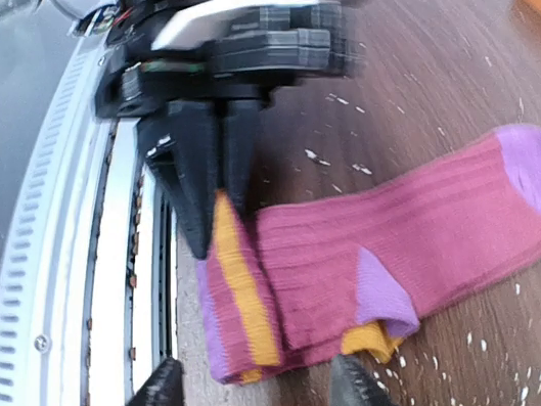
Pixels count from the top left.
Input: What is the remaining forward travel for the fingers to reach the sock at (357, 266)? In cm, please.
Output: 7.3 cm.
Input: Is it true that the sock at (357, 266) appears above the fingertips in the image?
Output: Yes.
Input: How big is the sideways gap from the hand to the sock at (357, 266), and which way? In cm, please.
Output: That's 5.1 cm right.
